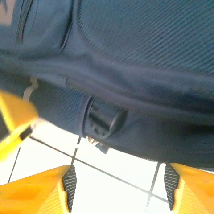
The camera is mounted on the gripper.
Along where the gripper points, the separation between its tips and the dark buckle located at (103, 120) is 6 cm.
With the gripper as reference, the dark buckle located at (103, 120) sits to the left.
